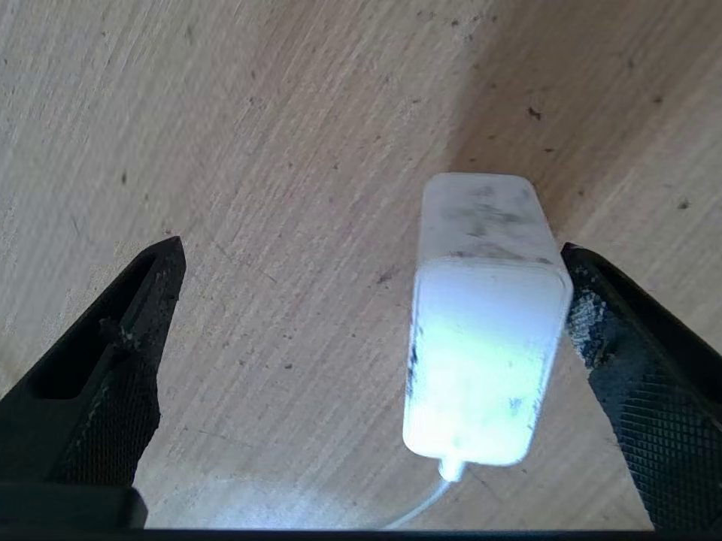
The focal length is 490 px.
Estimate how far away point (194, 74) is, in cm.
13.7
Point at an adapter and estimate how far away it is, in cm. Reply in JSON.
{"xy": [484, 354], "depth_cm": 9.6}
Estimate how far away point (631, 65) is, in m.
0.117
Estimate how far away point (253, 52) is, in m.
0.132
